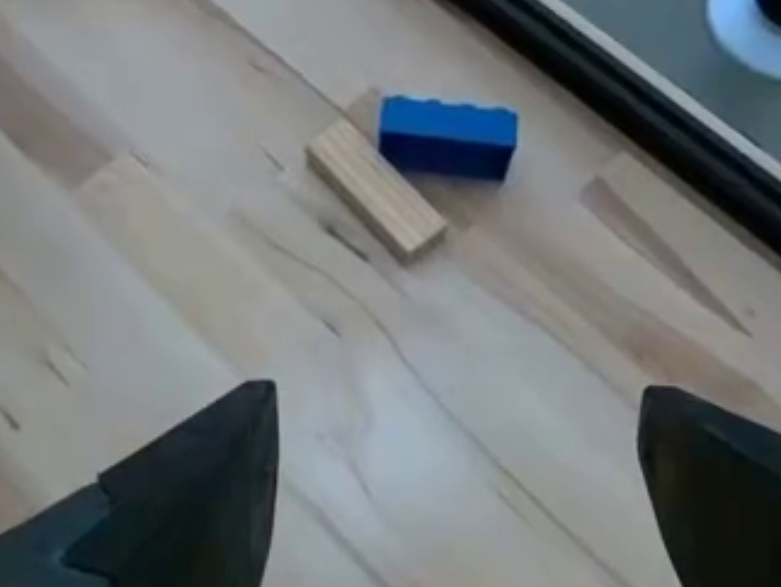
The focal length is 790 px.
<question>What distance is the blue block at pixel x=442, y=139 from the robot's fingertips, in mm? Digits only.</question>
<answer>269</answer>
